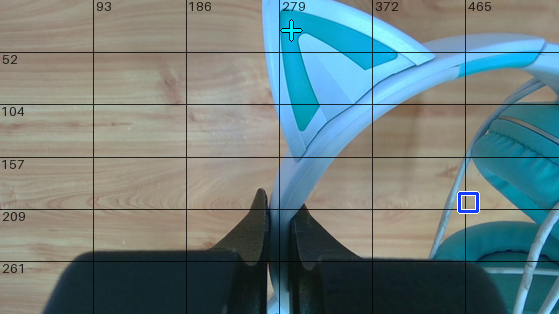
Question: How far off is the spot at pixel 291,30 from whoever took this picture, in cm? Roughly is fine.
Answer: 8

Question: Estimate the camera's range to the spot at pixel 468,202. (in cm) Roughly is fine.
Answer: 30

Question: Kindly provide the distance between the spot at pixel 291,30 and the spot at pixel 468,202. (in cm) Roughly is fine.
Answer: 30

